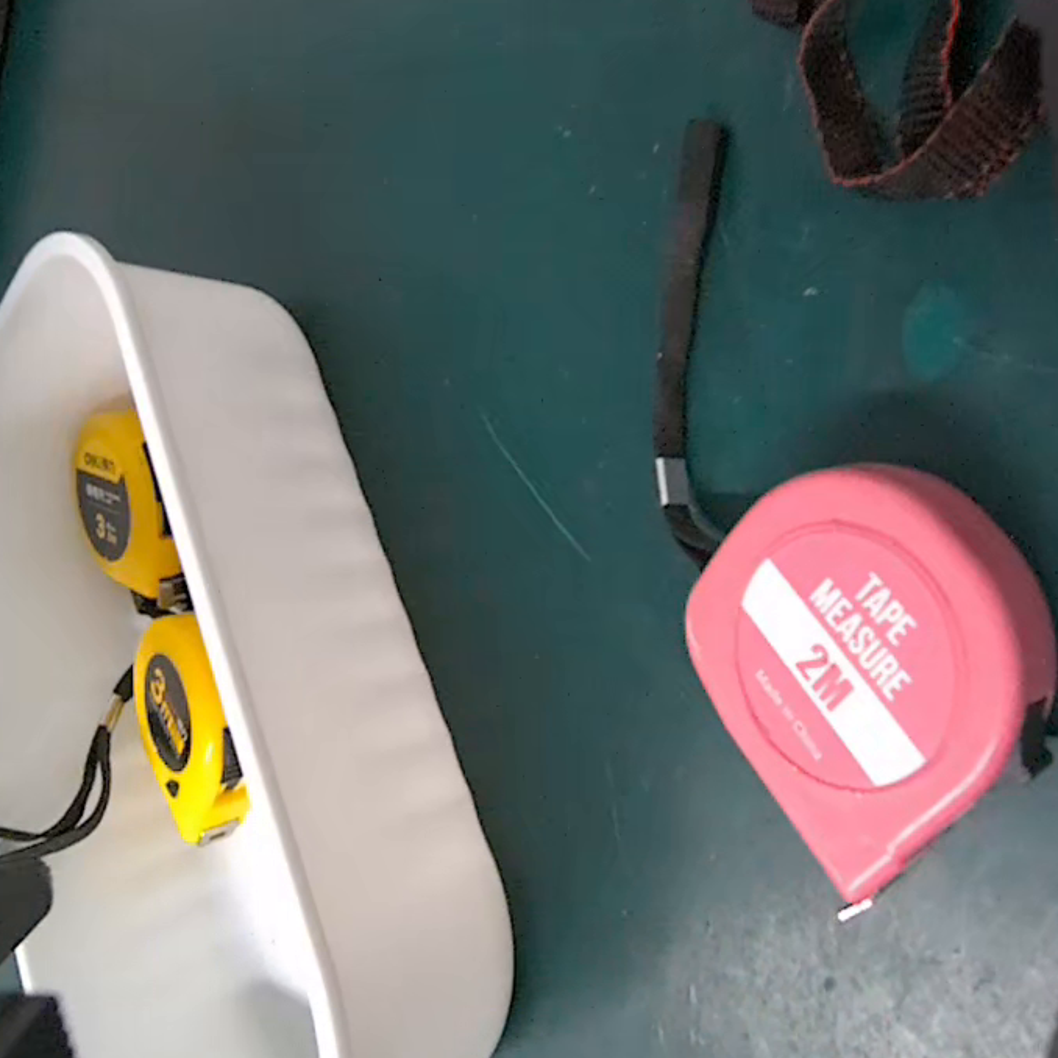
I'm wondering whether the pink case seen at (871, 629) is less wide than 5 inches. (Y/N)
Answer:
Y.
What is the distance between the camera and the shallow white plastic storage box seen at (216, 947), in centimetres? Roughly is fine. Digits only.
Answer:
35
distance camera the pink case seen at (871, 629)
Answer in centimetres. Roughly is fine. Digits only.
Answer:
18
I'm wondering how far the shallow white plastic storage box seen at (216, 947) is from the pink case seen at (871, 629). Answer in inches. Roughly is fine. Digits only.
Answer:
11
